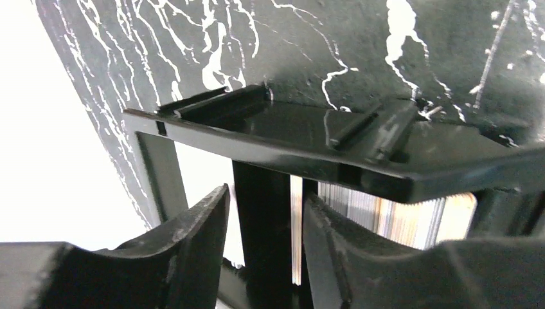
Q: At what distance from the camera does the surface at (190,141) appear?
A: about 0.129 m
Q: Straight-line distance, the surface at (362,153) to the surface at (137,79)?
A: about 0.244 m
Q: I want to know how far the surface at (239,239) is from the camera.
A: about 0.162 m
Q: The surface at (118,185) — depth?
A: about 0.403 m
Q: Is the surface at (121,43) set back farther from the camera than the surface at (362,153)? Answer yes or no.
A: yes
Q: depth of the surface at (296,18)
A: about 0.151 m
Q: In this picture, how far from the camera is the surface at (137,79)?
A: about 0.266 m
